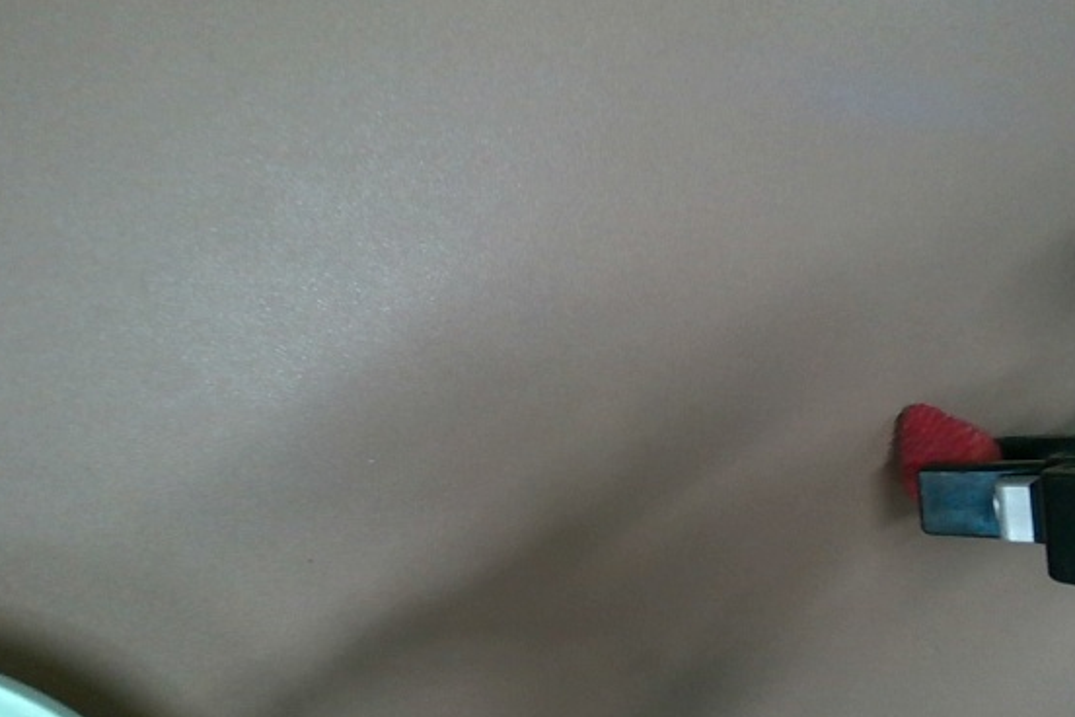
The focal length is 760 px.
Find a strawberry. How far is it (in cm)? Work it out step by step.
Position in the image: (933, 437)
Edges: (896, 460), (971, 423)
Size in the image = √((971 - 896)² + (460 - 423)²) = 84 px
Real size ≈ 2.6 cm
Distance = focal length · real size / size in the image = 760 · 2.6 / 84 = 23.5 cm
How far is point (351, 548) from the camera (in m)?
0.22
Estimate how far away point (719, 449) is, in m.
0.24
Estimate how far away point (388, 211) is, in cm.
20.5
